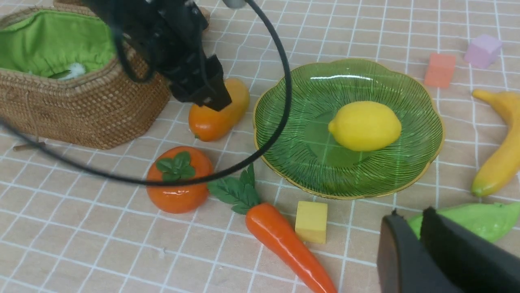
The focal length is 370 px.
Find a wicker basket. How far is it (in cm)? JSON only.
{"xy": [94, 110], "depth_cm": 48.4}
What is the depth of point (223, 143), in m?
0.55
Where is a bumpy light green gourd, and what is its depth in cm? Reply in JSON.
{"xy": [488, 219], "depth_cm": 38.7}
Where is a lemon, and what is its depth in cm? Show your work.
Position in the image: (365, 126)
Edges: (328, 127), (401, 124)
Size in the image = √((401 - 328)² + (127 - 124)²) = 73 px
True size ≈ 9.2 cm
Distance = focal length × true size / size in the image = 370 × 9.2 / 73 = 46.6 cm
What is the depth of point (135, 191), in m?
0.51
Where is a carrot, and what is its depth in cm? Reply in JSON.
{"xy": [268, 225], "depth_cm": 41.5}
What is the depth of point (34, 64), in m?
0.63
